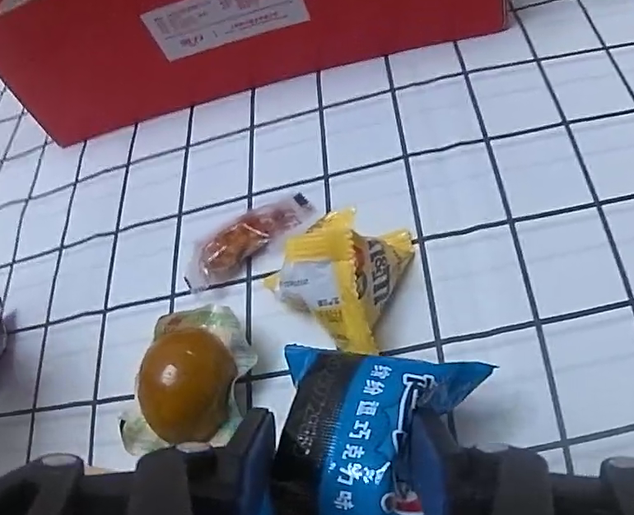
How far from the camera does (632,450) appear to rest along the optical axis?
179 mm

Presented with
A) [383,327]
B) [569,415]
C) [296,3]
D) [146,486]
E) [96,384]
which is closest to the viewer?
[146,486]

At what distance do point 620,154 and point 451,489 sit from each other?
0.204 m

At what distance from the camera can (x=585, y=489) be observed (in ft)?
0.271

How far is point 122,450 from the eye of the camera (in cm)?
24.1

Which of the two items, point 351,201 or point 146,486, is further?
point 351,201

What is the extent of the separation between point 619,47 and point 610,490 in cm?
26.8

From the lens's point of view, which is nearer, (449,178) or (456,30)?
(449,178)

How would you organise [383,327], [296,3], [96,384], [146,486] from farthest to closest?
[296,3], [96,384], [383,327], [146,486]

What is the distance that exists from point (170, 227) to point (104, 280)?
0.140 feet

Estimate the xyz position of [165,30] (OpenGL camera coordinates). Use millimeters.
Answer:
(-78, 116, -292)

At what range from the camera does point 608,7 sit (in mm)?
292

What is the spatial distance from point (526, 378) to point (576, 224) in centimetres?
6.9

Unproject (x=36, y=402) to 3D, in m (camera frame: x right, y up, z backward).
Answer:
(-0.135, -0.069, -0.268)

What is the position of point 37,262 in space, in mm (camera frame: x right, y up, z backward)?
(-156, -2, -318)

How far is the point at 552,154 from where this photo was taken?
25.3 centimetres

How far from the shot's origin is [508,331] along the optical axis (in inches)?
8.56

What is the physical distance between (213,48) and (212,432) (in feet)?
0.640

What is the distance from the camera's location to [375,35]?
0.305m

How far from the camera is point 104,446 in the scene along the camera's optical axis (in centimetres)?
24.4

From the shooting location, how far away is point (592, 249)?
0.223 meters

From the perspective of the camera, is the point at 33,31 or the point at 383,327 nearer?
the point at 383,327

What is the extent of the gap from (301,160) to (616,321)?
0.163 meters
